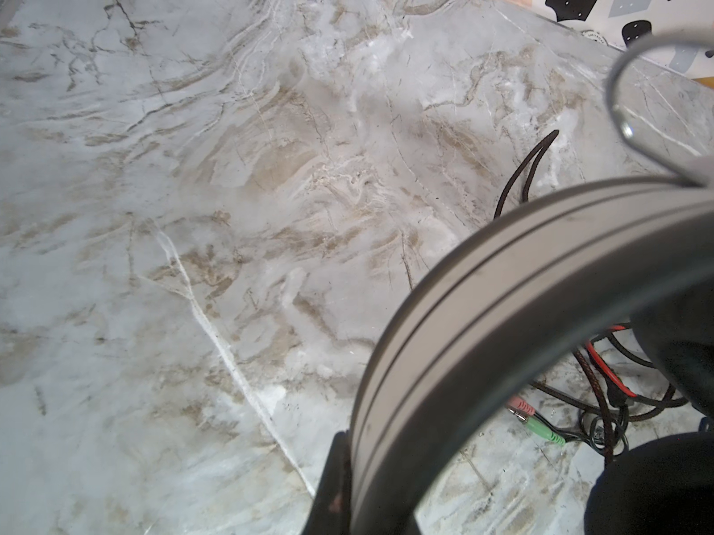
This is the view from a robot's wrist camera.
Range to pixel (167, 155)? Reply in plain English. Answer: 234 mm or so.
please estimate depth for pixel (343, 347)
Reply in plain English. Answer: Pixel (343, 347) sits about 217 mm away.
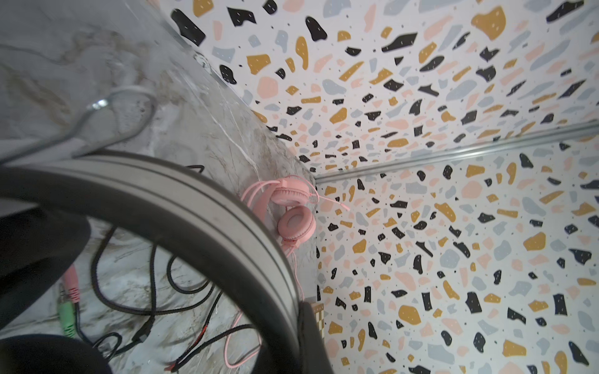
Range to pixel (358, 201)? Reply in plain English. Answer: 857 mm or so.
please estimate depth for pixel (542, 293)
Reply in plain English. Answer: Pixel (542, 293) sits about 588 mm away.
